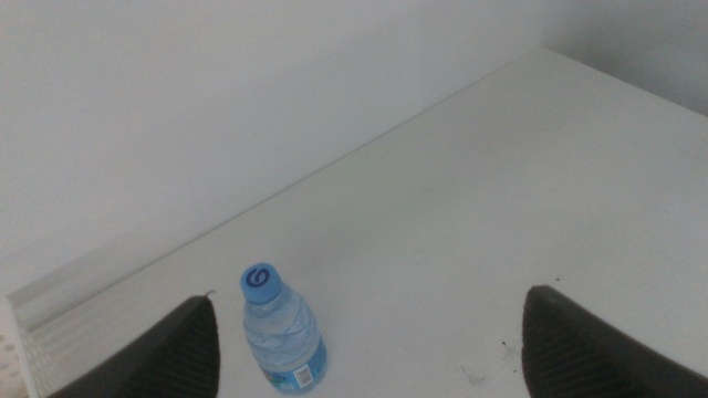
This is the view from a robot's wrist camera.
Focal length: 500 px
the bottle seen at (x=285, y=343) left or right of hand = left
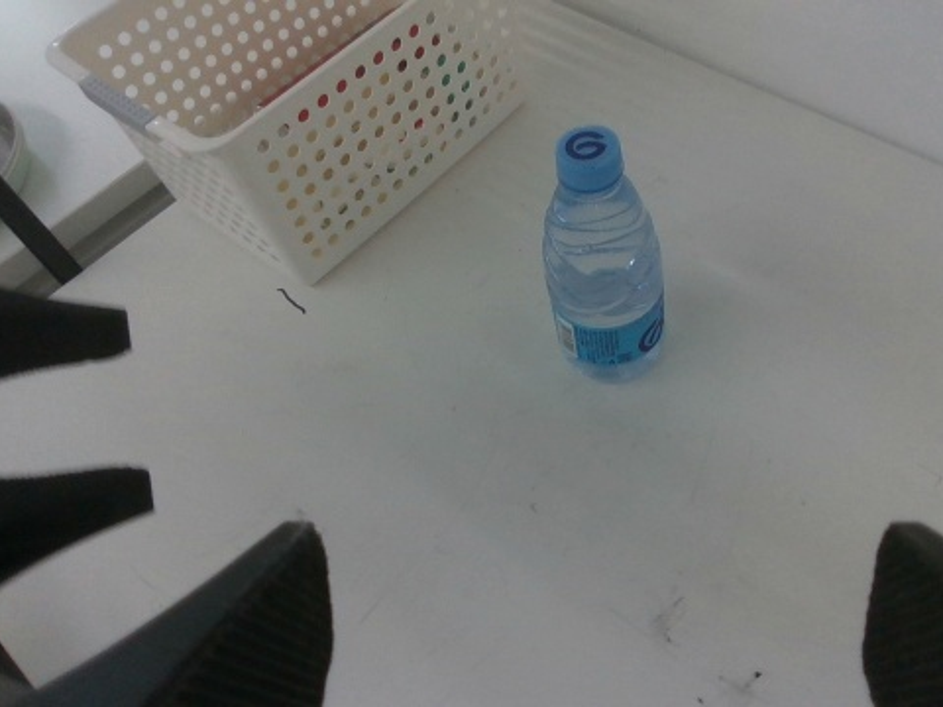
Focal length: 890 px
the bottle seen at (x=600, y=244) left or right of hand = right
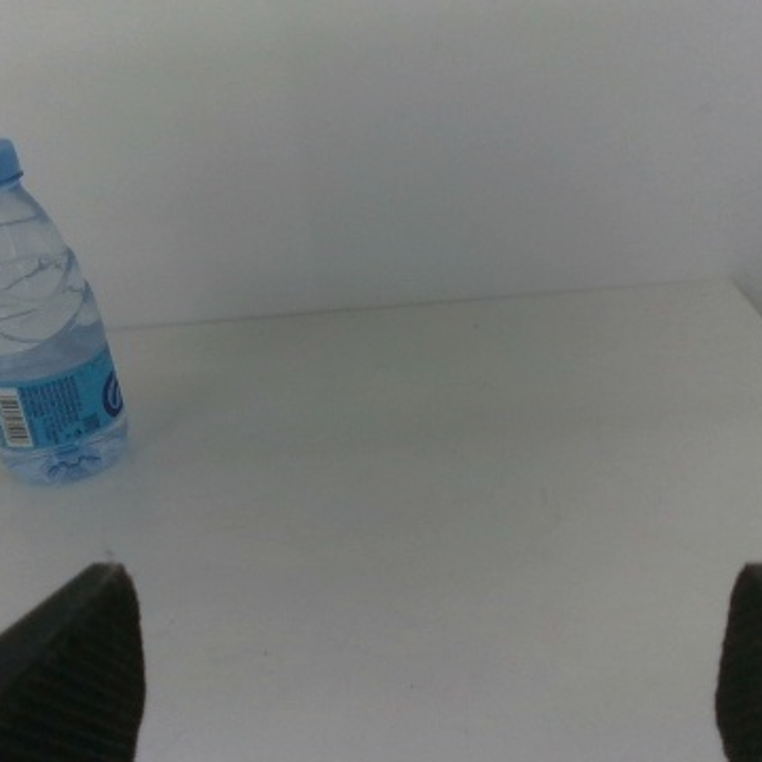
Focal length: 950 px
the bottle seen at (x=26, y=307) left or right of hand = left
